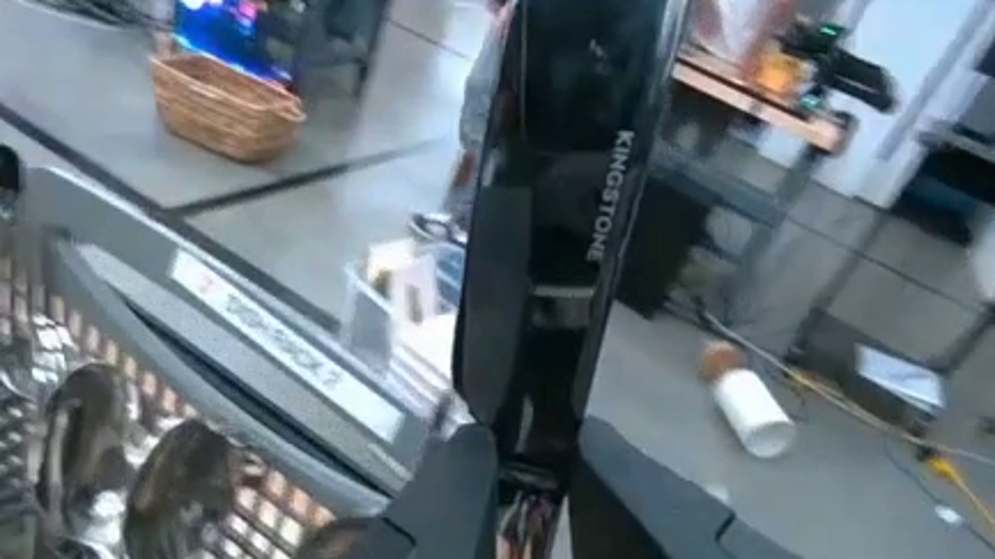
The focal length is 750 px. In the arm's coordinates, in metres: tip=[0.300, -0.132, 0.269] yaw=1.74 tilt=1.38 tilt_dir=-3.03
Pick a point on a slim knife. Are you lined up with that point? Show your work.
Slim knife: at (554, 203)
Where the gripper would land if it went straight down: (530, 464)
Gap right in the image ≈ -0.010 m (measured parallel to the ground, though from here the point appears right of the landing spot)
Gap up in the image ≈ 0.007 m
Image right, in the arm's axes = (cos(yaw), sin(yaw)) = (cos(1.74), sin(1.74)) = (-0.168, 0.986)
Image up, in the arm's axes = (-sin(yaw), cos(yaw)) = (-0.986, -0.168)
Move = gap right * image right + gap up * image up = -0.010 * (-0.168, 0.986) + 0.007 * (-0.986, -0.168) = (-0.005, -0.011) m
Goal = tip + move = (0.300, -0.132) + (-0.005, -0.011) = (0.295, -0.143) m
Length of the move = sqrt((-0.005)^2 + (-0.011)^2) = 0.012 m
Lined up (within 0.02 m)? 0.012 < 0.02, so yes
